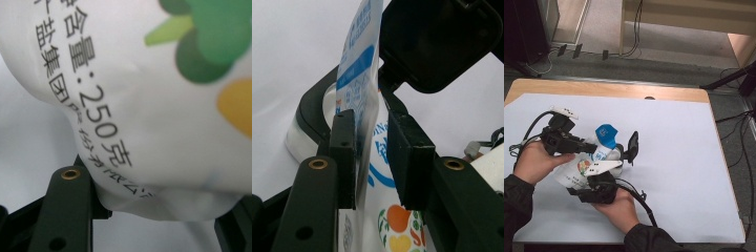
[request] I'd like the distance from the camera to the raised black lid seen at (442, 43). Roughly is fine.
[reply] about 17 cm
[request] distance camera the surface at (270, 151)
Roughly is fine.
[reply] about 20 cm
[request] How far away does the surface at (293, 39) sit from the point where this was shot? Roughly is fine.
[reply] about 26 cm
